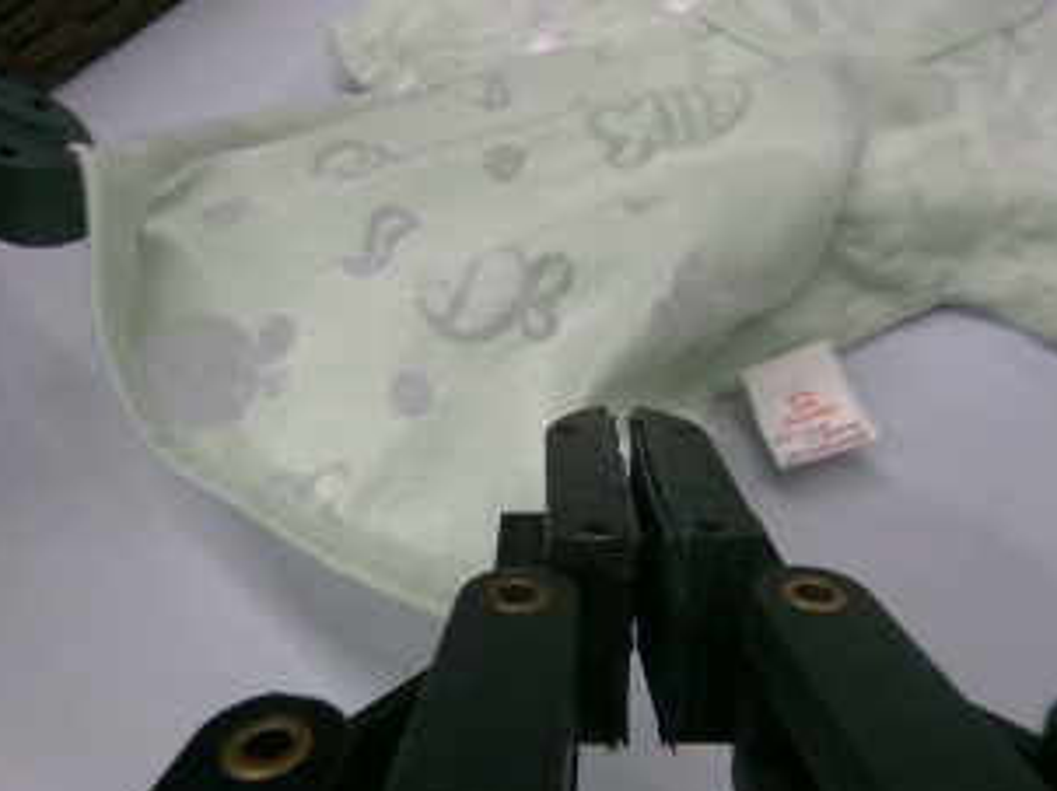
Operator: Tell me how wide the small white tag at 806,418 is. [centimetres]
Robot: 2.1 centimetres
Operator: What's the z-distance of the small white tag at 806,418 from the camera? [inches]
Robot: 6.1 inches
